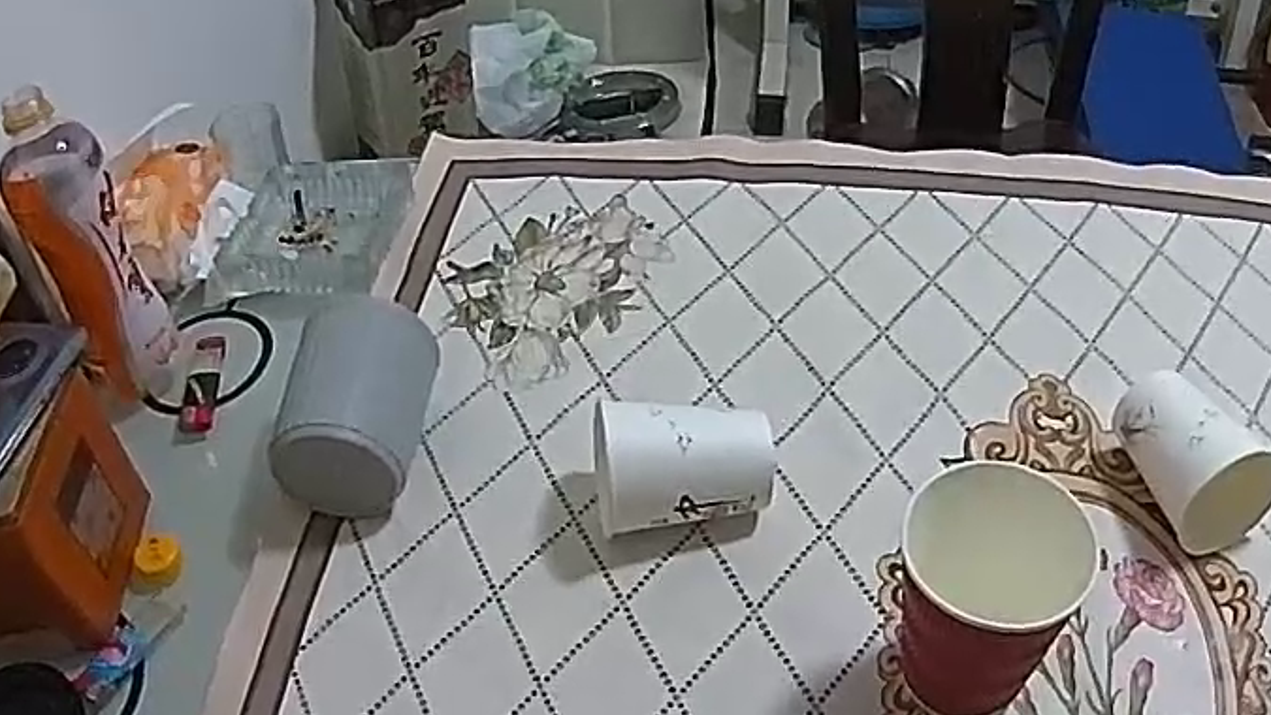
the grey cylinder at (354, 399) measured width (centimetres)	8
greater camera distance (the grey cylinder at (354, 399), the red paper cup at (1004, 552))	grey cylinder
distance from camera to the white cup at (1202, 460) (centimetres)	57
the grey cylinder at (354, 399) measured length (centimetres)	13
